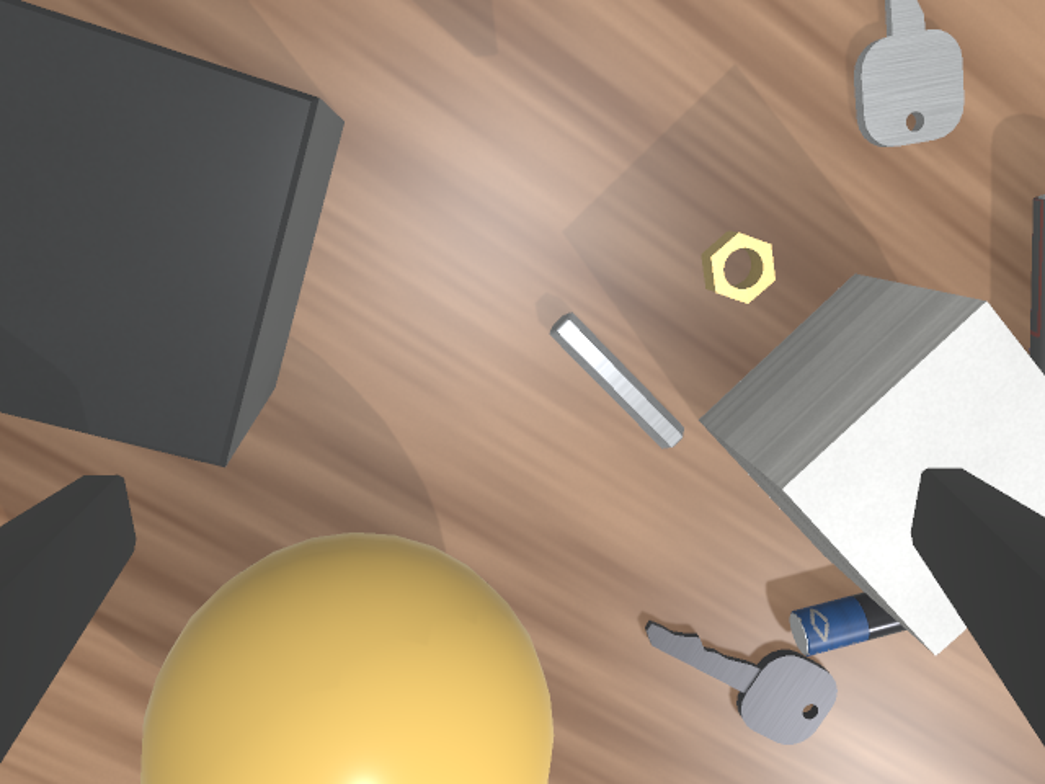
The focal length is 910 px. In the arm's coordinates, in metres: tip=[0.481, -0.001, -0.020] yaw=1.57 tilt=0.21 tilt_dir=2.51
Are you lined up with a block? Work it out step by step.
Block: at (149, 234)
Spot straight below the gripper: (481, 388)
Error right in the image ≈ -0.049 m
Error up in the image ≈ 0.036 m
Image right, in the arm's axes = (cos(yaw), sin(yaw)) = (cos(1.57), sin(1.57)) = (0.001, 1.000)
Image up, in the arm's axes = (-sin(yaw), cos(yaw)) = (-1.000, 0.001)
Move = error right * image right + error up * image up = -0.049 * (0.001, 1.000) + 0.036 * (-1.000, 0.001) = (-0.036, -0.049) m
Goal = tip + move = (0.481, -0.001) + (-0.036, -0.049) = (0.445, -0.050) m
Length of the move = sqrt((-0.036)^2 + (-0.049)^2) = 0.061 m
Lined up (within 0.02 m)? 0.061 >= 0.02, so no
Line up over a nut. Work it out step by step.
Nut: at (756, 273)
Spot straight below the gripper: (481, 388)
Error right in the image ≈ 0.058 m
Error up in the image ≈ 0.023 m
Image right, in the arm's axes = (cos(yaw), sin(yaw)) = (cos(1.57), sin(1.57)) = (0.001, 1.000)
Image up, in the arm's axes = (-sin(yaw), cos(yaw)) = (-1.000, 0.001)
Move = error right * image right + error up * image up = 0.058 * (0.001, 1.000) + 0.023 * (-1.000, 0.001) = (-0.023, 0.058) m
Goal = tip + move = (0.481, -0.001) + (-0.023, 0.058) = (0.458, 0.057) m
Length of the move = sqrt((-0.023)^2 + 0.058^2) = 0.062 m
Lined up before the move (within 0.02 m)? 0.062 >= 0.02, so no
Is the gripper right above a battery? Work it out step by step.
Battery: at (840, 624)
Spot straight below the gripper: (481, 388)
Error right in the image ≈ 0.079 m
Error up in the image ≈ -0.055 m
Image right, in the arm's axes = (cos(yaw), sin(yaw)) = (cos(1.57), sin(1.57)) = (0.001, 1.000)
Image up, in the arm's axes = (-sin(yaw), cos(yaw)) = (-1.000, 0.001)
Move = error right * image right + error up * image up = 0.079 * (0.001, 1.000) + (-0.055) * (-1.000, 0.001) = (0.055, 0.079) m
Goal = tip + move = (0.481, -0.001) + (0.055, 0.079) = (0.536, 0.078) m
Length of the move = sqrt(0.055^2 + 0.079^2) = 0.096 m
Lined up (within 0.02 m)? 0.096 >= 0.02, so no
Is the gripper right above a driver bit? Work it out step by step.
Driver bit: at (616, 381)
Spot straight below the gripper: (481, 388)
Error right in the image ≈ 0.028 m
Error up in the image ≈ 0.002 m
Image right, in the arm's axes = (cos(yaw), sin(yaw)) = (cos(1.57), sin(1.57)) = (0.001, 1.000)
Image up, in the arm's axes = (-sin(yaw), cos(yaw)) = (-1.000, 0.001)
Move = error right * image right + error up * image up = 0.028 * (0.001, 1.000) + 0.002 * (-1.000, 0.001) = (-0.002, 0.028) m
Goal = tip + move = (0.481, -0.001) + (-0.002, 0.028) = (0.479, 0.027) m
Length of the move = sqrt((-0.002)^2 + 0.028^2) = 0.028 m
Lined up (within 0.02 m)? 0.028 >= 0.02, so no
